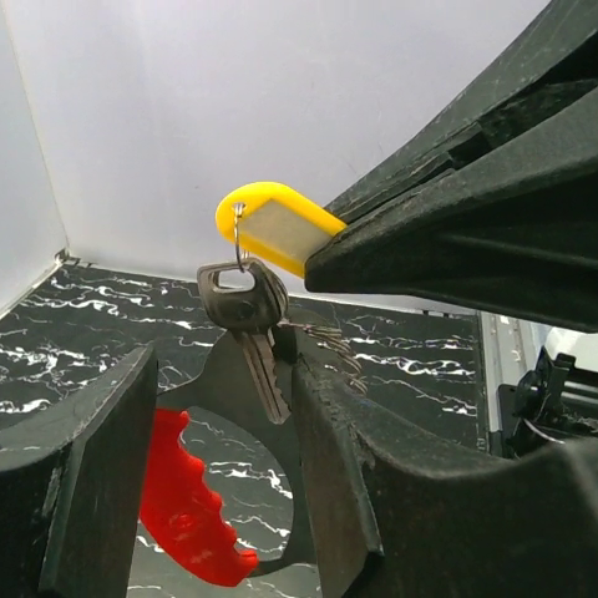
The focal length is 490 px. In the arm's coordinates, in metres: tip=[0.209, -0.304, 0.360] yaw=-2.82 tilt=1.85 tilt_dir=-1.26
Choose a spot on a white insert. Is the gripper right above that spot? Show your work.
White insert: at (277, 228)
Going straight down, the gripper lands at: (221, 364)
Gap right in the picture: about 0.017 m
Gap up in the picture: about 0.001 m
Picture right, in the arm's axes = (cos(yaw), sin(yaw)) = (cos(-2.82), sin(-2.82)) = (-0.949, -0.316)
Picture up, in the arm's axes = (-sin(yaw), cos(yaw)) = (0.316, -0.949)
Move = gap right * picture right + gap up * picture up = 0.017 * (-0.949, -0.316) + 0.001 * (0.316, -0.949) = (-0.016, -0.006) m
Goal = tip + move = (0.209, -0.304) + (-0.016, -0.006) = (0.193, -0.310) m
Distance to move = sqrt((-0.016)^2 + (-0.006)^2) = 0.017 m
Lined up (within 0.02 m)? 0.017 < 0.02, so yes
